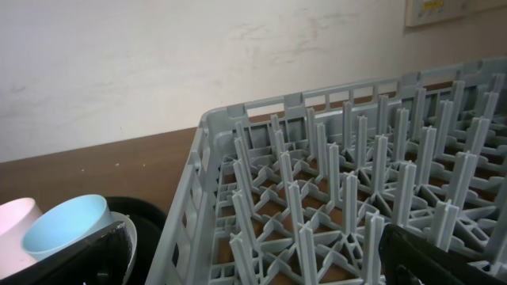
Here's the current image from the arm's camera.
1. Measure the sideways offset of the small pink cup located at (20, 210) from the jaws. (Unit: inches) Answer in JSON. Count right as positive.
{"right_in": -10.7}
2. In the direction the gripper is pointing, how far off is the blue cup located at (81, 214)? (Unit: inches) Answer in JSON.
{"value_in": 6.0}
3. How far left/right must the TCP travel to sit in line with the blue cup located at (81, 214)? (Unit: inches) Answer in JSON. Use signs: + is right.
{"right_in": -7.5}
